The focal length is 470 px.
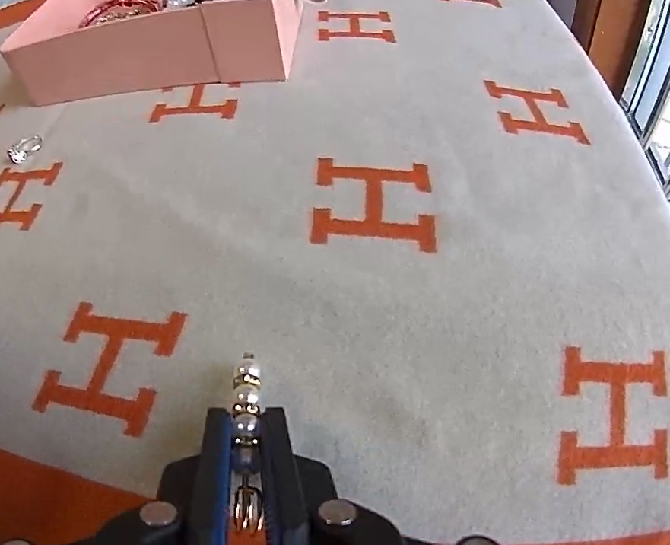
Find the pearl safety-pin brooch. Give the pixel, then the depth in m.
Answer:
[246,385], 0.126 m

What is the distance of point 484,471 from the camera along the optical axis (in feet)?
0.399

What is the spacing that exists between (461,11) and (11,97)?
0.317m

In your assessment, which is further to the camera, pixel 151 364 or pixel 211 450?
pixel 151 364

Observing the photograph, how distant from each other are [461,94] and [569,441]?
167mm

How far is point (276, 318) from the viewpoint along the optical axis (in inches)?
5.92

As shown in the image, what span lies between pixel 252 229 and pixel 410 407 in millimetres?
86

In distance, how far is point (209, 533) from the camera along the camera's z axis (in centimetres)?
6.5

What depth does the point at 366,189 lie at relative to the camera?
0.595ft

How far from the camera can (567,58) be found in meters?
0.243

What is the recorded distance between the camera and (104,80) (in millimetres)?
226

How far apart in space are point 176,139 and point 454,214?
0.425ft

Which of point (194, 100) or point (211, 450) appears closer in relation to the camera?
point (211, 450)

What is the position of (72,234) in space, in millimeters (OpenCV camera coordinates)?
(-110, -18, 175)

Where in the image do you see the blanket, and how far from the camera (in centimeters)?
[319,271], 16.0 centimeters

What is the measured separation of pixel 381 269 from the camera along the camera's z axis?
0.527 feet

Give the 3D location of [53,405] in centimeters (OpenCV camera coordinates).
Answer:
(-9.4, 4.5, 13.3)

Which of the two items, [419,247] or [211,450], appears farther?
[419,247]

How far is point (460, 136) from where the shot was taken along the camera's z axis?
19.9 centimetres
